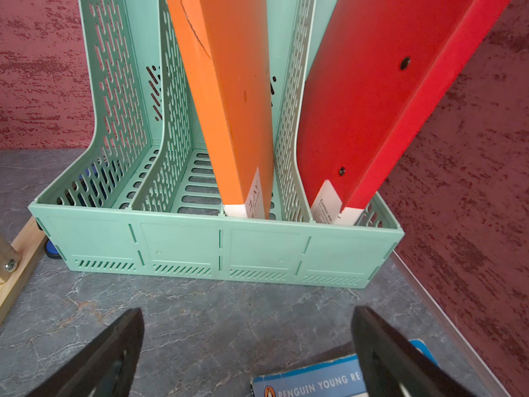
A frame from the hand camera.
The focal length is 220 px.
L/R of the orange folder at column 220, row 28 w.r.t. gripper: left
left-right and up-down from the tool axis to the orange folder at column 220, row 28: left 2 centimeters / up 11 centimeters
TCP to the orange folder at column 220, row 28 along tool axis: 11 centimeters
